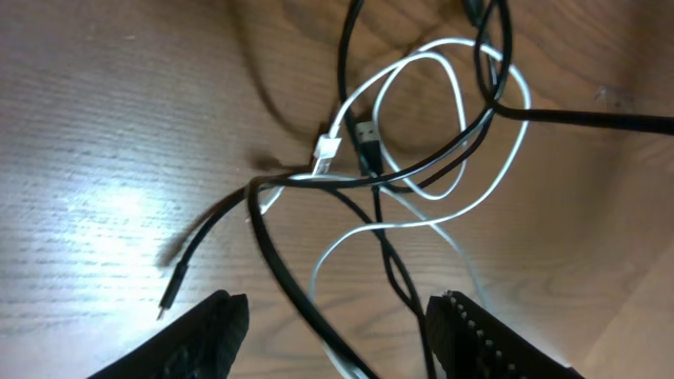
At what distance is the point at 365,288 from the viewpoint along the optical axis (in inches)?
11.54

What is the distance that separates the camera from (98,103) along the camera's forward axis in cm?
14.8

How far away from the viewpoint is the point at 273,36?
0.553ft

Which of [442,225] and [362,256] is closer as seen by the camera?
[362,256]

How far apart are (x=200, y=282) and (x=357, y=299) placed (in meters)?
0.135

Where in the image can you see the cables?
(363, 137)

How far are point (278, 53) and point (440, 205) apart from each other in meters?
0.183

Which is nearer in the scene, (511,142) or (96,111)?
(96,111)

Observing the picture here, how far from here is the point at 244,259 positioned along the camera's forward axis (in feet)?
0.727

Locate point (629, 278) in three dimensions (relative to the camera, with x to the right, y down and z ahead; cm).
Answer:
(55.5, 16.9, 64.9)

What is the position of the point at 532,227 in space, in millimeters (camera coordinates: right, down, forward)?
(216, 42, 382)

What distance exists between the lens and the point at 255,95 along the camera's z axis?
6.99 inches

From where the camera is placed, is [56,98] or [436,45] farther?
[436,45]

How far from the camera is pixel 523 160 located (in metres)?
0.315

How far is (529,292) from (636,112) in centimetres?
25.1

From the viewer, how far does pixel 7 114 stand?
0.136 meters

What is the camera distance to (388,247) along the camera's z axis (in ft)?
0.925

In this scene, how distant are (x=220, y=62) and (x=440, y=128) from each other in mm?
156
